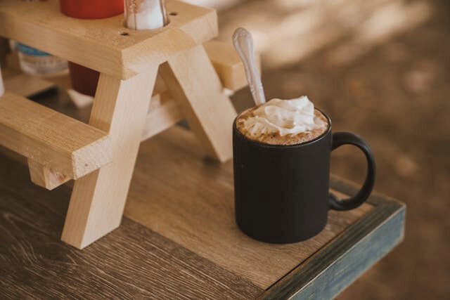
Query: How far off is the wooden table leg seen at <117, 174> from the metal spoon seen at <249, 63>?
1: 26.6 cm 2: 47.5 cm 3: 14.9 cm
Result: 3: 14.9 cm
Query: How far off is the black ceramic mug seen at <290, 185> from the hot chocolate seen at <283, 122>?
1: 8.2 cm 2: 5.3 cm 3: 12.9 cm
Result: 2: 5.3 cm
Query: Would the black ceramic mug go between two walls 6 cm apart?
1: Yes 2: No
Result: 2: No
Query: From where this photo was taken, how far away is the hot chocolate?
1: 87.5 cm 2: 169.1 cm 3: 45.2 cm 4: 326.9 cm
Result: 1: 87.5 cm
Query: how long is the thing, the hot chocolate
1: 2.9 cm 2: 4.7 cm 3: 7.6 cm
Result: 3: 7.6 cm
